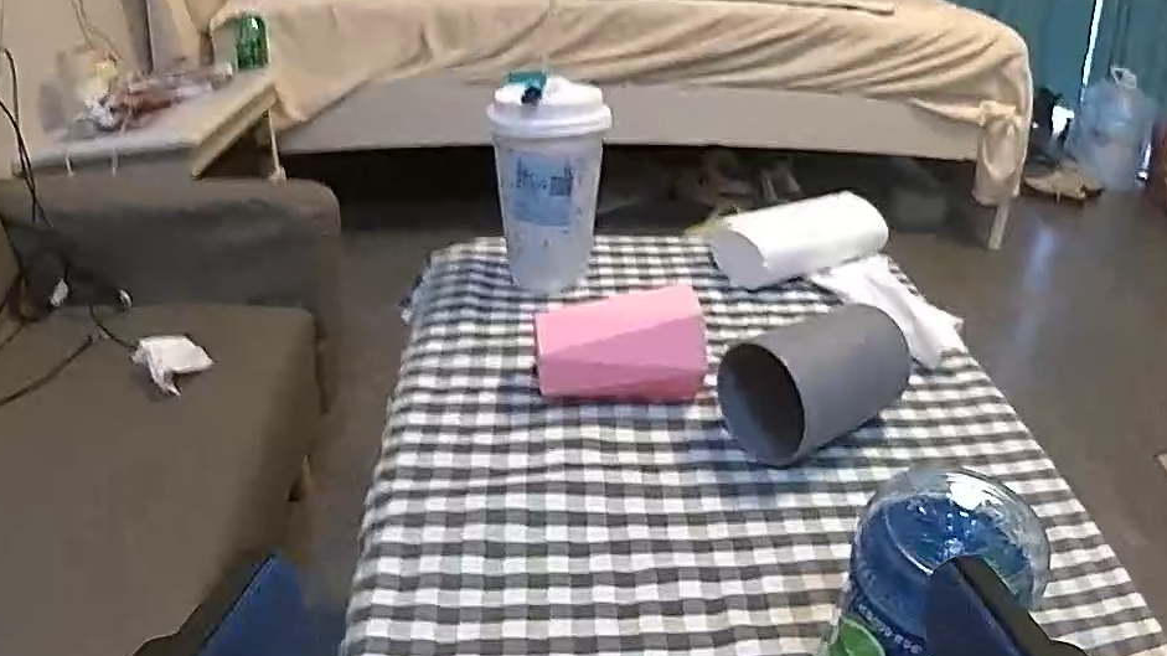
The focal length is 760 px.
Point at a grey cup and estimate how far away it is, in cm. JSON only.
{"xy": [800, 385], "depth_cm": 37.6}
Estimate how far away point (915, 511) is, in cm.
23.9
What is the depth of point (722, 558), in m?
0.355
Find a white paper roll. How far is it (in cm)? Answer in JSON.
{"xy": [794, 239], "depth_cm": 57.7}
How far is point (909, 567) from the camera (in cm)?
22.2
